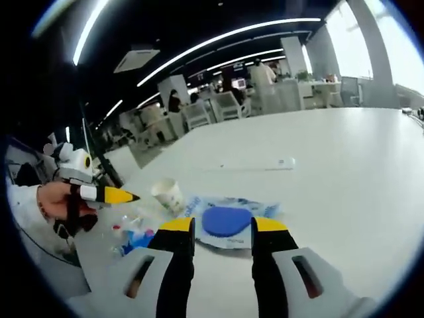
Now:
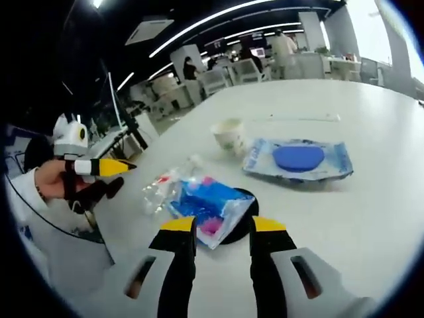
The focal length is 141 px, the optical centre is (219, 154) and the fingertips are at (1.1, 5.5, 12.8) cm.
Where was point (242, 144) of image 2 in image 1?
[178, 203]
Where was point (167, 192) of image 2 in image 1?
[121, 237]
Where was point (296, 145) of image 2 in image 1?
[228, 206]
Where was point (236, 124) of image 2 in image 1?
[172, 185]
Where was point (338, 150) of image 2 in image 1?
[266, 216]
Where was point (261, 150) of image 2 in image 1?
[193, 210]
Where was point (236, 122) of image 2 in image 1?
[171, 184]
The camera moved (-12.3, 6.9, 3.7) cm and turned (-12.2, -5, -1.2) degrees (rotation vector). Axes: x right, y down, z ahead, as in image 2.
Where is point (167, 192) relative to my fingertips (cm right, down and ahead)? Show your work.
Same point in image 1: (121, 237)
Lens distortion: too large to triangulate
Depth ≈ 26.4 cm
Right of the camera ≈ -10.4 cm
Down from the camera ≈ 7.6 cm
From the fingertips = (right, down, depth) - fingertips = (-10.4, 7.6, 26.4) - (1.1, 5.5, 12.8) = (-11.5, 2.1, 13.6) cm
Between the fingers? no
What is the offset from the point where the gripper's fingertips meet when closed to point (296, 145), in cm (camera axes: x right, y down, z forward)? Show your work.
Same point in image 1: (228, 206)
Lens distortion: too large to triangulate
Depth ≈ 27.4 cm
Right of the camera ≈ 16.9 cm
Down from the camera ≈ -2.1 cm
From the fingertips = (right, down, depth) - fingertips = (16.9, -2.1, 27.4) - (1.1, 5.5, 12.8) = (15.8, -7.6, 14.6) cm
Between the fingers? no
